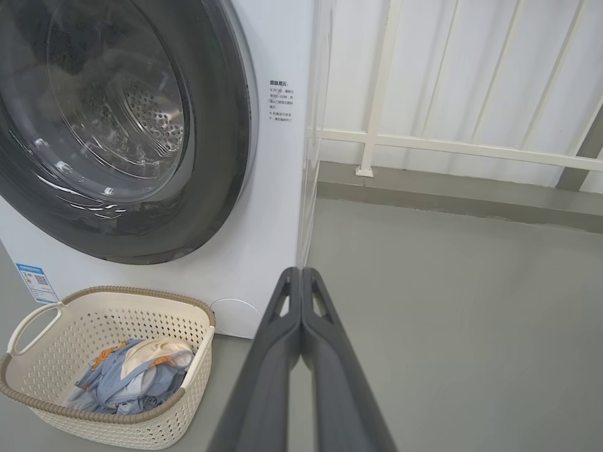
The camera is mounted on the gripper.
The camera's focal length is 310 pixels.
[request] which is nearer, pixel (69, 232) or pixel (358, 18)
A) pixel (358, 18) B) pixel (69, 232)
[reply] B
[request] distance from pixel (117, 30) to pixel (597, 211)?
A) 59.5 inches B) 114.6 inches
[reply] A
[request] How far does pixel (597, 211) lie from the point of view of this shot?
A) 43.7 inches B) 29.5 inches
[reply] A
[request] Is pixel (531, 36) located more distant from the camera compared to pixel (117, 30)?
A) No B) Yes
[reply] B
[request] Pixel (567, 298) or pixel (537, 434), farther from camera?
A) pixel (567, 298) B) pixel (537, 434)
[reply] A
